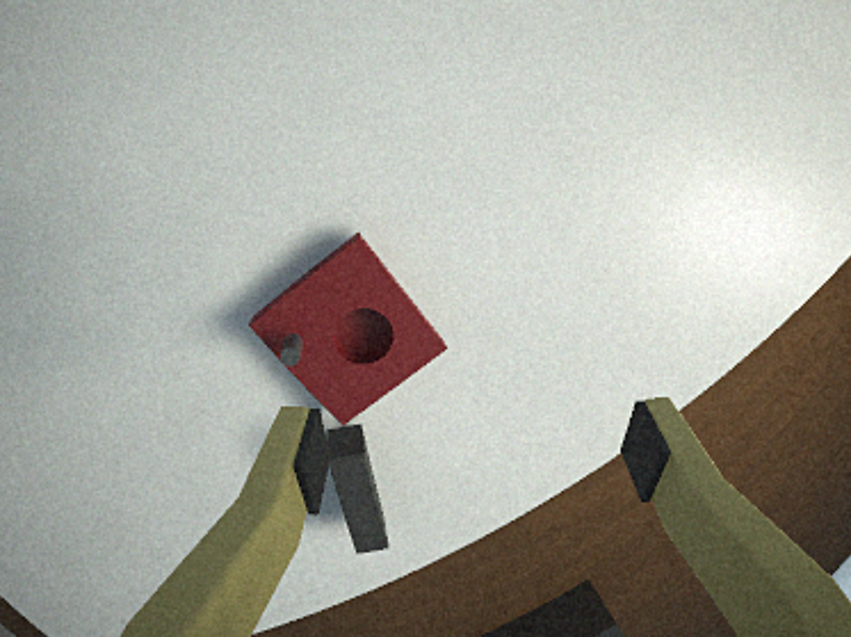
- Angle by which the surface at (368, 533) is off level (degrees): 1
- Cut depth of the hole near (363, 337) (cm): 1.2
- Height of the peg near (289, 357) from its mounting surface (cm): 1.7
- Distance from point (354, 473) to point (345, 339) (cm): 6.4
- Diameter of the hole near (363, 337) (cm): 2.7
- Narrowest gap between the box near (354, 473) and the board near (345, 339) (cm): 0.8
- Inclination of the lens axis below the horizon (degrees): 69
